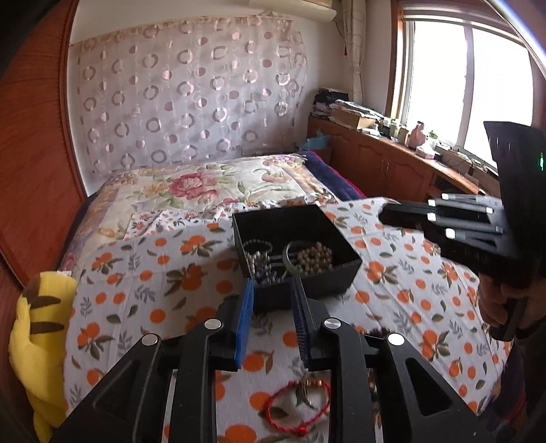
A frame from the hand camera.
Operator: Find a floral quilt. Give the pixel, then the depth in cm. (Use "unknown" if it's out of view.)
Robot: (205,184), 107 centimetres
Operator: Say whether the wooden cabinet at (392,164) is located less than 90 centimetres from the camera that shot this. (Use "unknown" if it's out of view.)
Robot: no
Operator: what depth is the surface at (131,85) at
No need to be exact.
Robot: 119 centimetres
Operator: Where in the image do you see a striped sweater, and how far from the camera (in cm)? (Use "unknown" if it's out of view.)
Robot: unknown
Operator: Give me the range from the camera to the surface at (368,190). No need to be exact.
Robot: 159 centimetres
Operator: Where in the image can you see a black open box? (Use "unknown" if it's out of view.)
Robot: (345,269)
